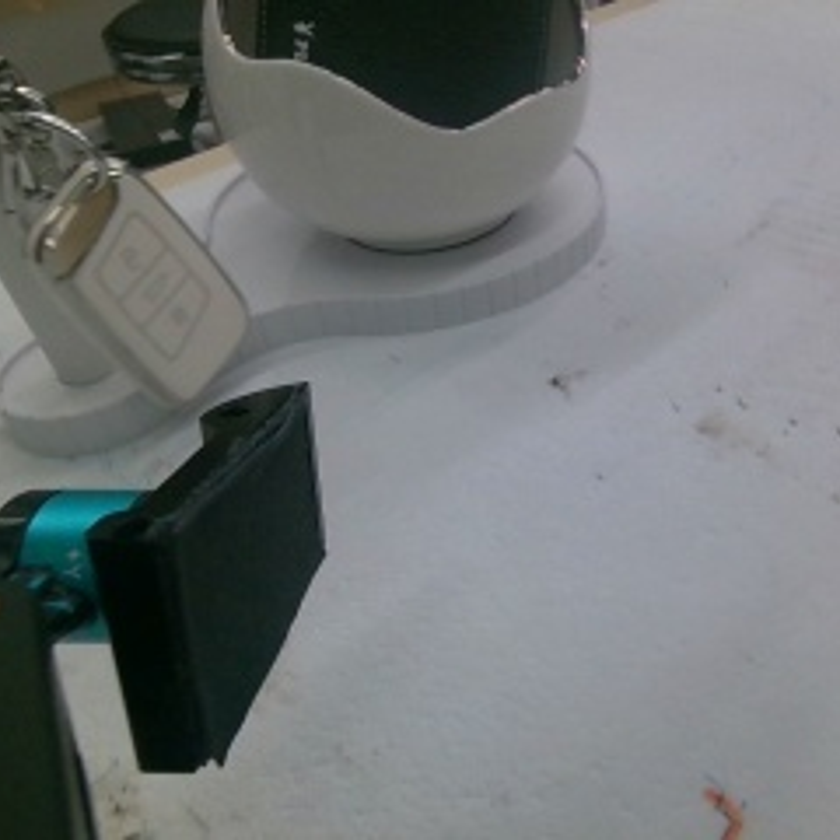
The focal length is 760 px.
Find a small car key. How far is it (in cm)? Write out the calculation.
Position in the image: (180, 344)
Endpoints: (61, 190), (218, 373)
Size in the image = √((218 − 61)² + (373 − 190)²) = 241 px
Actual size ≈ 6.6 cm
Distance = focal length × actual size ÷ size in the image = 760 × 6.6 ÷ 241 = 20.8 cm
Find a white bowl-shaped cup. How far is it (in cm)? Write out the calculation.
Position in the image: (400, 183)
Endpoints: (222, 126), (579, 126)
Size in the image = 579 − 222 = 357 px
Actual size ≈ 12.2 cm
Distance = focal length × actual size ÷ size in the image = 760 × 12.2 ÷ 357 = 26.0 cm
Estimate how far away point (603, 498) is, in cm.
21.5
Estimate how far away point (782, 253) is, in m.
0.31
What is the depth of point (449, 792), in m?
0.16
